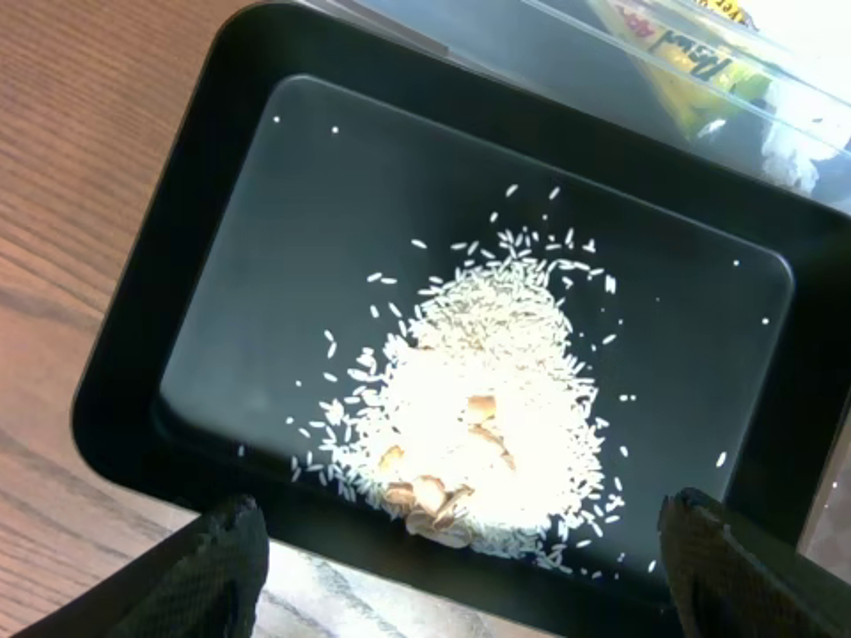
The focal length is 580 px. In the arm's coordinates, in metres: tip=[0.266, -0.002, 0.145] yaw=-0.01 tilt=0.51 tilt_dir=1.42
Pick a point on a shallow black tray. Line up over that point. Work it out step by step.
Shallow black tray: at (295, 206)
Going straight down, the gripper lands at: (427, 416)
Gap right in the image ~ -0.058 m
Gap up in the image ~ 0.088 m
Image right, in the arm's axes = (cos(yaw), sin(yaw)) = (cos(-0.01), sin(-0.01)) = (1.000, -0.010)
Image up, in the arm's axes = (-sin(yaw), cos(yaw)) = (0.010, 1.000)
Move = gap right * image right + gap up * image up = -0.058 * (1.000, -0.010) + 0.088 * (0.010, 1.000) = (-0.057, 0.089) m
Goal = tip + move = (0.266, -0.002) + (-0.057, 0.089) = (0.209, 0.087) m
Distance to move = sqrt((-0.057)**2 + 0.089**2) = 0.106 m
Lined up to begin with (within 0.02 m)? 0.106 >= 0.02, so no
